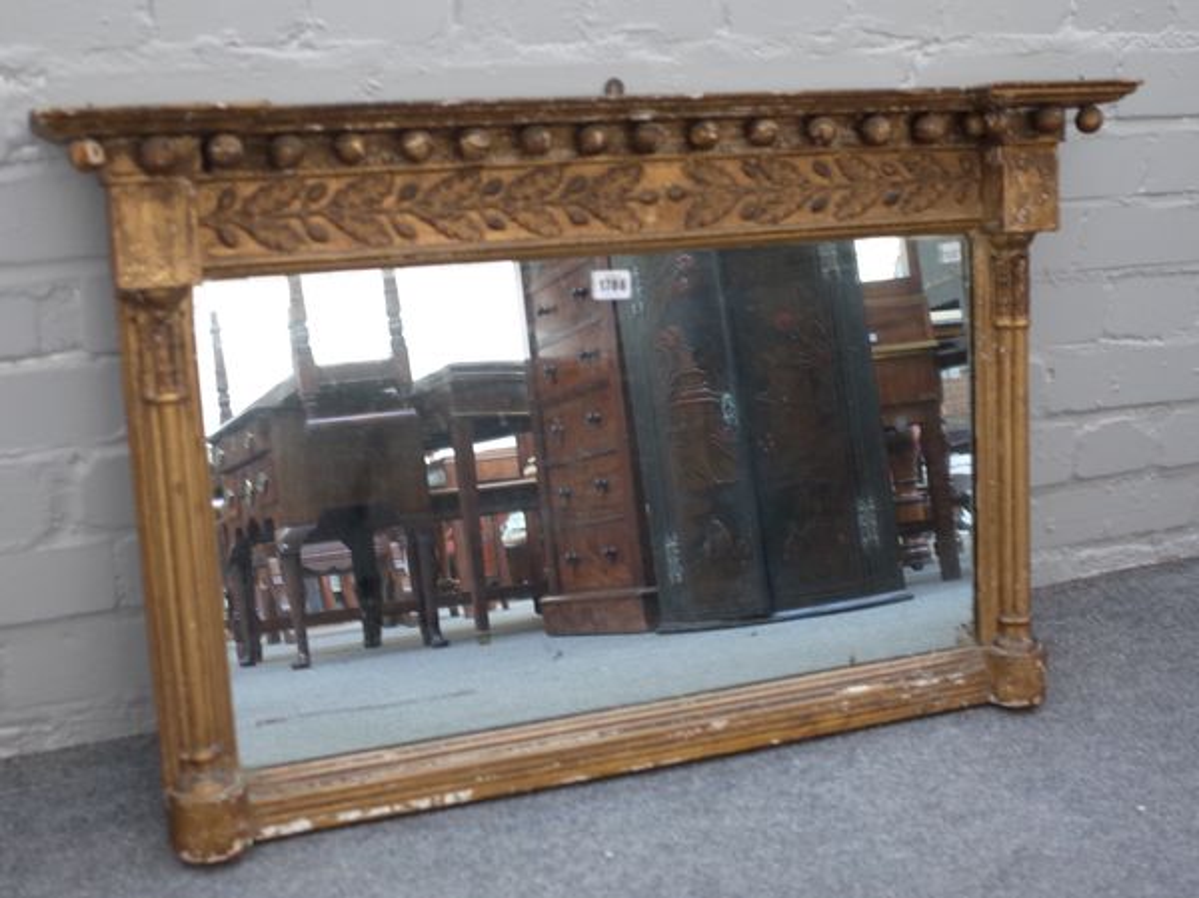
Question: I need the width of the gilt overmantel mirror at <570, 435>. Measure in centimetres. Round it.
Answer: 78 centimetres

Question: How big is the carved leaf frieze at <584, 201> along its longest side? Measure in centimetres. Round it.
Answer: 66 centimetres

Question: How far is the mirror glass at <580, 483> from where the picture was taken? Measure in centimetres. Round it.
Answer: 171 centimetres

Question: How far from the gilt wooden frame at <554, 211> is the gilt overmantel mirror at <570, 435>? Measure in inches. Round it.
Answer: 8 inches

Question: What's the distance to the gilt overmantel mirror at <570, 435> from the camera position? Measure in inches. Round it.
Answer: 67 inches

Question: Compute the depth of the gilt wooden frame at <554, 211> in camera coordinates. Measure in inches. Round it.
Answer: 65 inches

